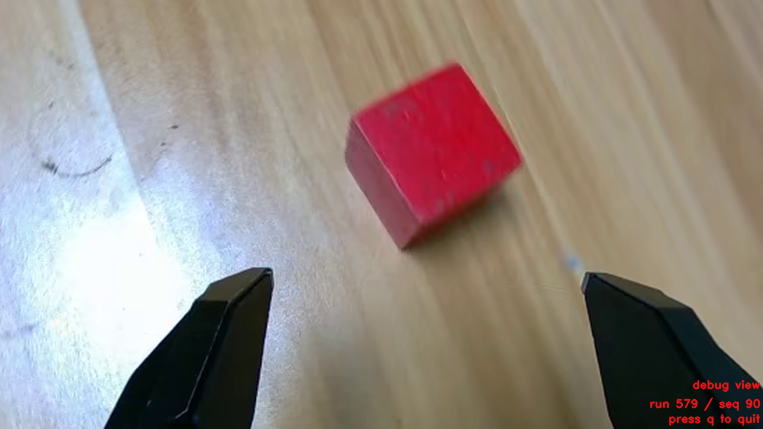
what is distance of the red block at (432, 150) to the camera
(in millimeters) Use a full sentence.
The z-distance from the camera to the red block at (432, 150) is 165 mm.
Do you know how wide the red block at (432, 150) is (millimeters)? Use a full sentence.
In reality, the red block at (432, 150) is 52 mm wide.
